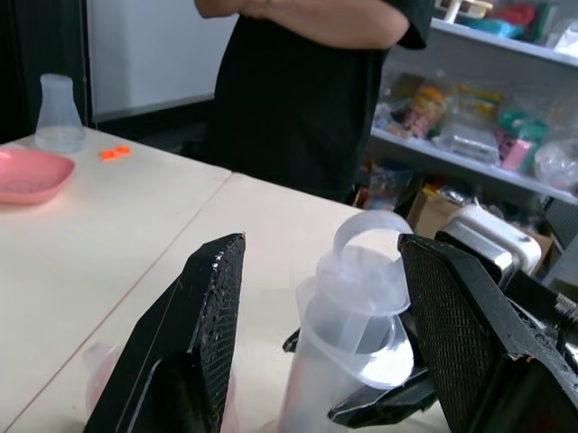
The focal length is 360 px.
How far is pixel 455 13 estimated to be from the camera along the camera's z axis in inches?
56.69

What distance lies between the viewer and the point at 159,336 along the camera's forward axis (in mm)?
63

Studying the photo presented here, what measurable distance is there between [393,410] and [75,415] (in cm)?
28.9

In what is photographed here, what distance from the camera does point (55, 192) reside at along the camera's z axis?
532 millimetres

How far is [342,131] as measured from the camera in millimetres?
848

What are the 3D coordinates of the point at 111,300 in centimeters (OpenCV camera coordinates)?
(-20.5, 9.6, 41.0)

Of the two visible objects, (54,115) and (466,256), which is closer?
(466,256)

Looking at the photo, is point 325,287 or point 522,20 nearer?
point 325,287

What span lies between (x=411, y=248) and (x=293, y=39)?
29.97 inches

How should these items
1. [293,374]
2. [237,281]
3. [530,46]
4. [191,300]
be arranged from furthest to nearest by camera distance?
[530,46]
[293,374]
[237,281]
[191,300]

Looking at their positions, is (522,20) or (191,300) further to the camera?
(522,20)

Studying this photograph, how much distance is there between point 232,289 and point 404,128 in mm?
1706

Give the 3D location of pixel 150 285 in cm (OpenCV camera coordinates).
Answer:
(-17.2, 8.5, 44.3)

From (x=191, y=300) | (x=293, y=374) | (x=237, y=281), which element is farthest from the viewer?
(x=293, y=374)

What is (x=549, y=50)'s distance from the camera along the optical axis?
1339mm

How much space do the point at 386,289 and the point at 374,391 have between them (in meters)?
0.05

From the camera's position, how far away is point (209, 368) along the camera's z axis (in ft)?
0.22

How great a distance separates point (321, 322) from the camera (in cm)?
13.8

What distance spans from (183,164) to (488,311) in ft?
2.50

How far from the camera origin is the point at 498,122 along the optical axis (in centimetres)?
159.7

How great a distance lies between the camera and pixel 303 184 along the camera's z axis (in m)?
0.86

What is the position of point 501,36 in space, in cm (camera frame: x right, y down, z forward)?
(84.6, -72.2, 139.6)

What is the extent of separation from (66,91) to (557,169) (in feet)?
5.53
